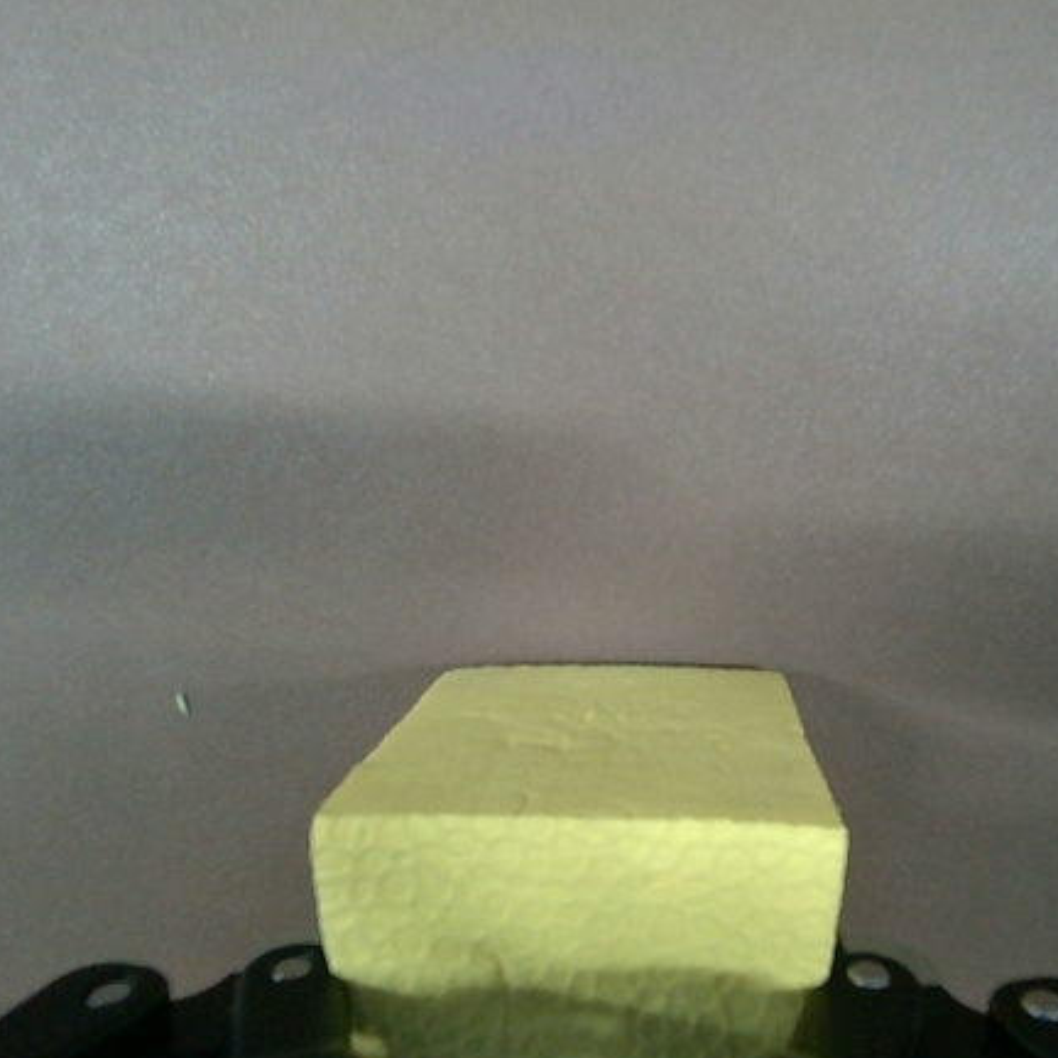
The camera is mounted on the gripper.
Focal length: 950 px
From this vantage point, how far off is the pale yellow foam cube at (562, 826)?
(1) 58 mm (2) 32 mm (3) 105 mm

3

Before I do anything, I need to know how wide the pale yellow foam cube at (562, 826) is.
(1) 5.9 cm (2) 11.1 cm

1

